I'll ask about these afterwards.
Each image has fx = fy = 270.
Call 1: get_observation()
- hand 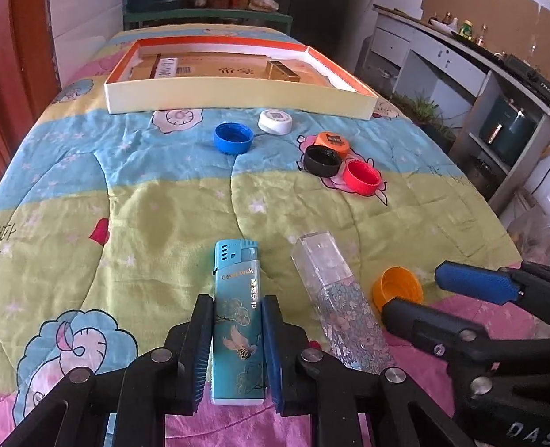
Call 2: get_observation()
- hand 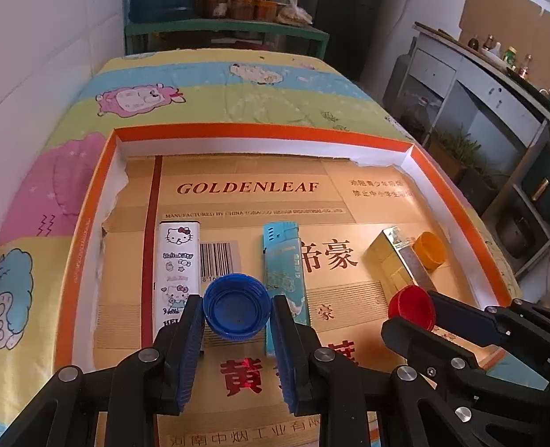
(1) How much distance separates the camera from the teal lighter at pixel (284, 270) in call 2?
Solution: The depth is 6.0 inches.
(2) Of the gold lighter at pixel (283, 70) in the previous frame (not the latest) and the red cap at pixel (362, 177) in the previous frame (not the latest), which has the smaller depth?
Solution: That would be the red cap.
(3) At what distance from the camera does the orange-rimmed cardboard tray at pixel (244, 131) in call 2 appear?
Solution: About 8.7 inches from the camera.
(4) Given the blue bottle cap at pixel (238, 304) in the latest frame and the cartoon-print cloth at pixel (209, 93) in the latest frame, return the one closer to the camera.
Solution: The blue bottle cap is in front.
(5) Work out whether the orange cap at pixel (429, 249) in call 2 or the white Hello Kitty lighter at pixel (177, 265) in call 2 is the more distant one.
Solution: I'd go with the orange cap.
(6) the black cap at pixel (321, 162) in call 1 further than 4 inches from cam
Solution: yes
